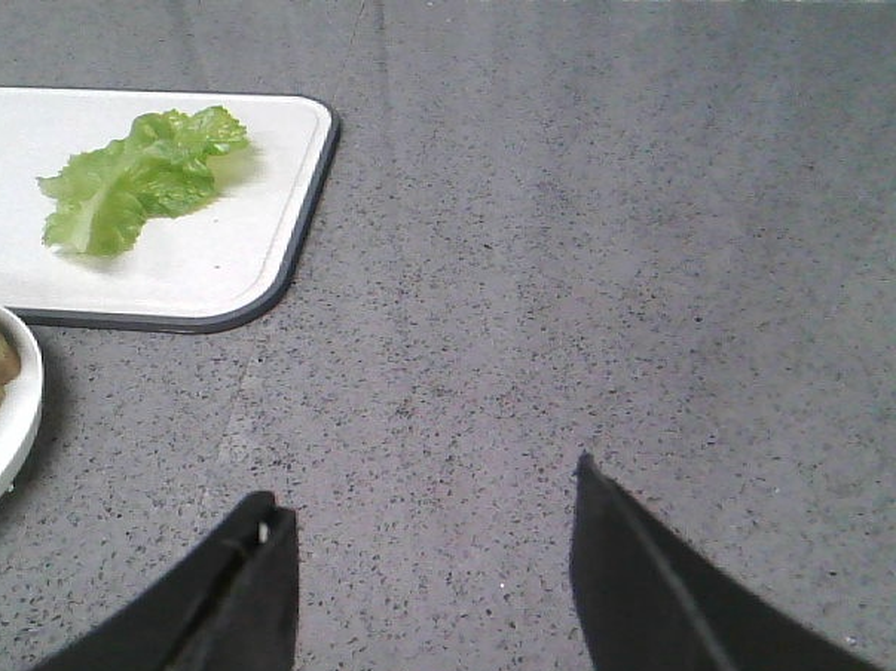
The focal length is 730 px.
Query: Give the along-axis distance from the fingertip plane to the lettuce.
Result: The lettuce is 36.7 cm ahead.
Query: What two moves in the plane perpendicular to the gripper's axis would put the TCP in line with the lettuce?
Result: Shift 17.9 cm left and 0.3 cm up.
